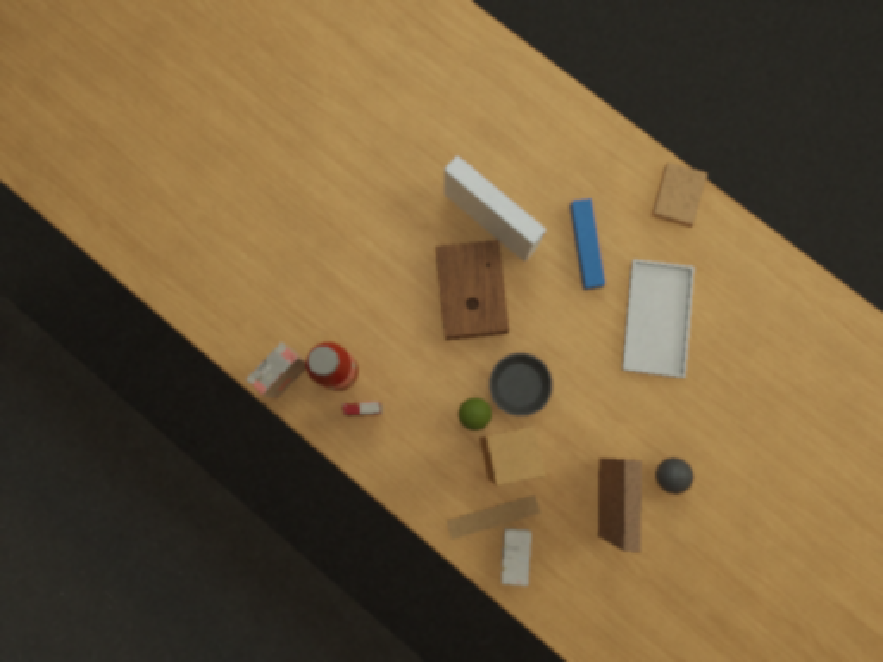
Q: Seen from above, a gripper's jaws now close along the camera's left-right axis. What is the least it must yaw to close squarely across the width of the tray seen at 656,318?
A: About 6°.
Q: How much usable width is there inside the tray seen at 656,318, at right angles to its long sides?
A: About 69 mm.
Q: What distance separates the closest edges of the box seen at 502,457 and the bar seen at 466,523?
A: About 28 mm.
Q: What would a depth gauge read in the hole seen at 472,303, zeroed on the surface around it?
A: About 18 mm.
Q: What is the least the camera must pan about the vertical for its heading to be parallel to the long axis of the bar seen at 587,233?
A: About 8°.
